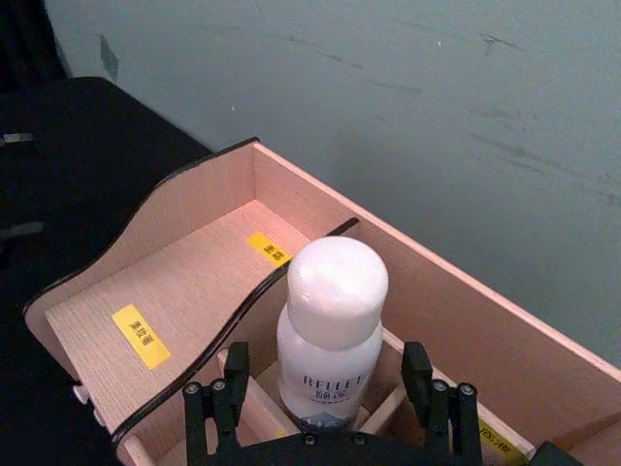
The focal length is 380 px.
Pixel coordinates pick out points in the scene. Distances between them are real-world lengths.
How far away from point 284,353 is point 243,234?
6.09 inches

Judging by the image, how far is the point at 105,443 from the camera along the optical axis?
10.24 inches

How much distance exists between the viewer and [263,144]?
0.444 m

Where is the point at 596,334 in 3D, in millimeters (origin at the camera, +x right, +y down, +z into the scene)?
(209, 73, 274)

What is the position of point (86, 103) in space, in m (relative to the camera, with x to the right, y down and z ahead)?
(-0.356, -0.209, 0.610)

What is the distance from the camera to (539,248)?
273mm

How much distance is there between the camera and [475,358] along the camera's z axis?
22.4 cm

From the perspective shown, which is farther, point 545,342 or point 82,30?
point 82,30

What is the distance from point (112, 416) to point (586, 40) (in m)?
0.314

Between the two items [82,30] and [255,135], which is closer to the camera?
[255,135]

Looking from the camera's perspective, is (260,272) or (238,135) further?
(238,135)

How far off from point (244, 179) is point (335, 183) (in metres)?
0.120

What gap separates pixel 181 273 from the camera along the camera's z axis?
265mm

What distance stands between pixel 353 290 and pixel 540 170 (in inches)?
7.53

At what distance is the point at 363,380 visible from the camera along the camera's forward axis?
6.05 inches

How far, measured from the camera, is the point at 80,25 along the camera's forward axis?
653 mm

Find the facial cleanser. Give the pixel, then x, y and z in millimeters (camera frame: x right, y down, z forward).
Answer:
[330,335], at (8, 35, 131)

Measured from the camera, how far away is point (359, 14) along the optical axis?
28.0cm
